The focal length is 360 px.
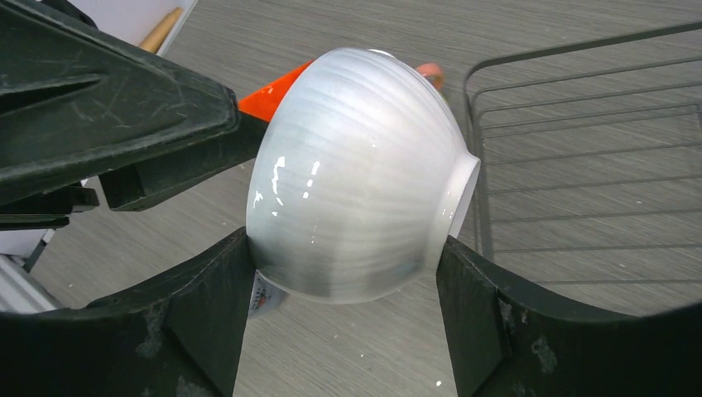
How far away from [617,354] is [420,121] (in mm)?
91

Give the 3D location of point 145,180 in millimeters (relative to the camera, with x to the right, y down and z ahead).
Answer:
(-87, -8, 148)

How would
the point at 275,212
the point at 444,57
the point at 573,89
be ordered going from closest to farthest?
the point at 275,212, the point at 573,89, the point at 444,57

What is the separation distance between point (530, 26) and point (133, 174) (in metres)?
0.446

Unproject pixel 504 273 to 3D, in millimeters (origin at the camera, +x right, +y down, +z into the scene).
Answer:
(41, 20, 97)

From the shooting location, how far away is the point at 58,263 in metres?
0.531

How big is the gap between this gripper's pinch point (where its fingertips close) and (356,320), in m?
0.263

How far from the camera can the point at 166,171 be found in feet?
0.487

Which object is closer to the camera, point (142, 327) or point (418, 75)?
point (142, 327)

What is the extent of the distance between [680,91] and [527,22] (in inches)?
6.69

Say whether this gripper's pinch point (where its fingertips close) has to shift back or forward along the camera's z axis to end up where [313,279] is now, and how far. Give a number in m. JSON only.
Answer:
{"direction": "back", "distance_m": 0.023}

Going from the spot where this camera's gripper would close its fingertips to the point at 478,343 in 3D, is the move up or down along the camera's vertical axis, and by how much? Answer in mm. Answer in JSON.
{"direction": "down", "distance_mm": 23}

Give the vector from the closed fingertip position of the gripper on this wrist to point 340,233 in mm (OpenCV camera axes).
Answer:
(-1, -6, -31)

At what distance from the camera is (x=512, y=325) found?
0.251 ft

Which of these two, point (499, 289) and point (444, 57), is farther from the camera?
point (444, 57)

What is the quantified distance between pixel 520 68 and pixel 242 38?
0.396 m

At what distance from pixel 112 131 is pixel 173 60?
56.2 centimetres

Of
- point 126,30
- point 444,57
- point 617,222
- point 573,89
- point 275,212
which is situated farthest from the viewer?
point 126,30

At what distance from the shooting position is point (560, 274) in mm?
342

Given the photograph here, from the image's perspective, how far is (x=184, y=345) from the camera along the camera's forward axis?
82mm

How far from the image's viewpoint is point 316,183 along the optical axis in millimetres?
116

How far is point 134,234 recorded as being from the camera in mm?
504

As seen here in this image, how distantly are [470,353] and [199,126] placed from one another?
0.333 ft

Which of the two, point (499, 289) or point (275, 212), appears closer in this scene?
point (499, 289)

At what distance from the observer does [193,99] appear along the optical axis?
10.2 cm

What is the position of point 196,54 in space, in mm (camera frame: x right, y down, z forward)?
(-247, -230, 561)

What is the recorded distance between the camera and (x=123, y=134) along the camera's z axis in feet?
0.325
